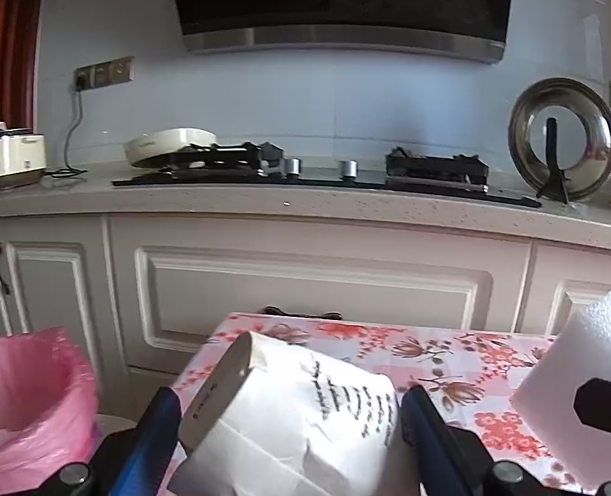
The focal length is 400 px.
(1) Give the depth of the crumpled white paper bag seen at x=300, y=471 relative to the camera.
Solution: About 78 millimeters
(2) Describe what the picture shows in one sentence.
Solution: A gripper holds a white paper-like package with dark writing over a floral-patterned surface, with a kitchen counter, a gas stove and pale cabinets behind it.
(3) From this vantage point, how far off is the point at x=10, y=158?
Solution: About 962 millimeters
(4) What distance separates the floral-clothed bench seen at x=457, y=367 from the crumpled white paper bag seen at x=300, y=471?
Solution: About 469 millimeters
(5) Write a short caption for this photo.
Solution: Gripper holding a white package in a kitchen
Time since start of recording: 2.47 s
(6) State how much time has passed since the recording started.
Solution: 2.47 s have passed since the recording started.
